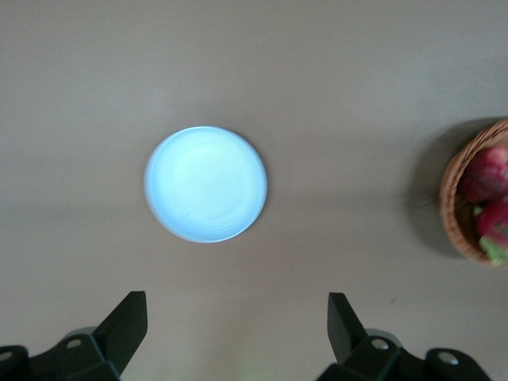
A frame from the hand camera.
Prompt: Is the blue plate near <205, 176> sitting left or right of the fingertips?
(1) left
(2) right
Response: (1) left

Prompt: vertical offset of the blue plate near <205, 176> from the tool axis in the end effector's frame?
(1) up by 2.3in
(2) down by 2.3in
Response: (1) up by 2.3in

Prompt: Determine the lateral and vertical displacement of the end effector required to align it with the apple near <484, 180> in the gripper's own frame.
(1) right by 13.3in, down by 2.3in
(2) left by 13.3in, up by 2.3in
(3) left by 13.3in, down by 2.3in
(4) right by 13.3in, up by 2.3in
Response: (4) right by 13.3in, up by 2.3in

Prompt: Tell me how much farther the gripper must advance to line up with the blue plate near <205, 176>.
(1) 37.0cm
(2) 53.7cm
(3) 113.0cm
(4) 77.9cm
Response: (1) 37.0cm

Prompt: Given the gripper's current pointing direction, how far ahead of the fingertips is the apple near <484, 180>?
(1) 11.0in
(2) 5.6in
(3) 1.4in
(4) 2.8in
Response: (1) 11.0in

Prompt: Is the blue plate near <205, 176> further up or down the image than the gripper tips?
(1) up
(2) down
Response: (1) up

